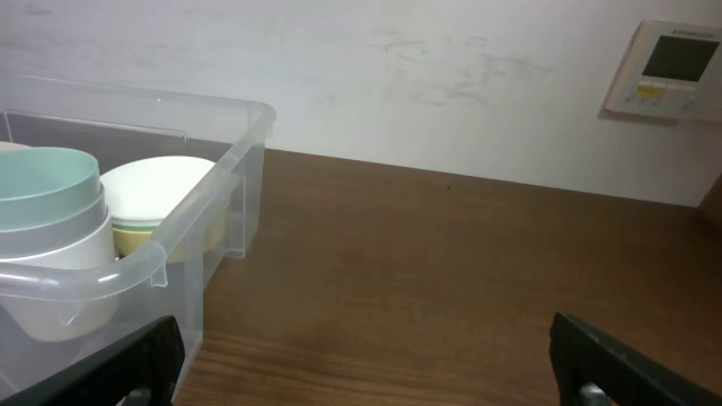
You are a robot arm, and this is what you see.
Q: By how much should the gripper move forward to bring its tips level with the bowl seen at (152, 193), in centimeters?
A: 27.0 centimeters
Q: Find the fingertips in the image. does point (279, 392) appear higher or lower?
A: Lower
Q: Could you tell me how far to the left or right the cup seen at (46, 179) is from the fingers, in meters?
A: 0.213 meters to the left
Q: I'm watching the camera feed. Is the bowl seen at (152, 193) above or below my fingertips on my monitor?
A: Above
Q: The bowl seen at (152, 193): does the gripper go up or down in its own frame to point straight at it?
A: Down
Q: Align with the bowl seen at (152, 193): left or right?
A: Left
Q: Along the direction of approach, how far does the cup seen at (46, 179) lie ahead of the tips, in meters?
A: 0.157 meters
